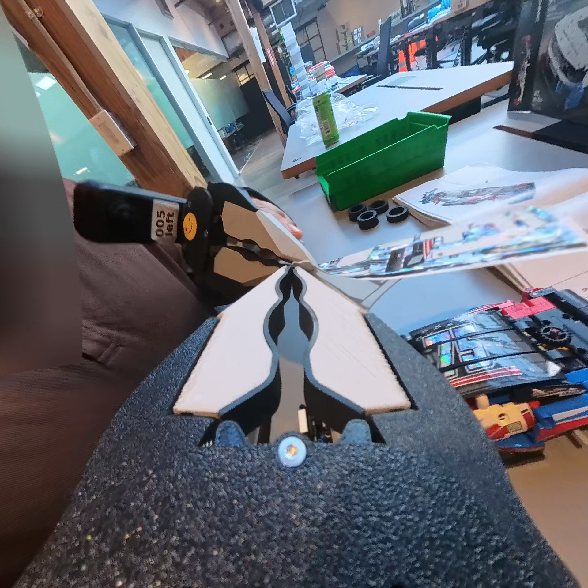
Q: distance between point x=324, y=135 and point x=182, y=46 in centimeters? roughly 601.6 centimetres
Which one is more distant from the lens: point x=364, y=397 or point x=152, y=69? point x=152, y=69
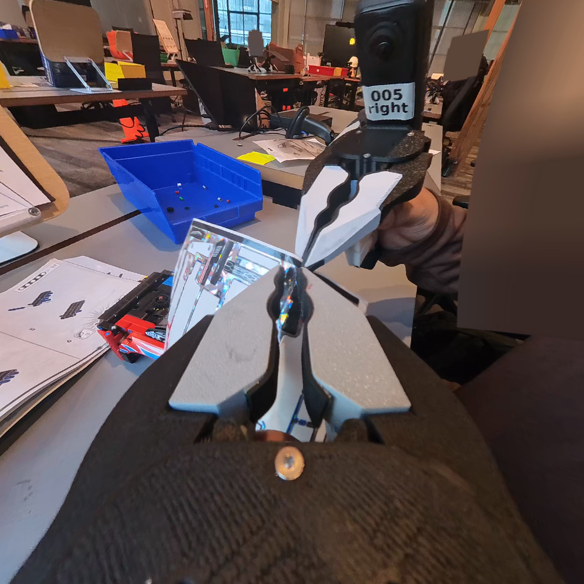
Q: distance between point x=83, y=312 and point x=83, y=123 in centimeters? roughly 172.0 centimetres
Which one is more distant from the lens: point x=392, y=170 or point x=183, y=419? point x=392, y=170
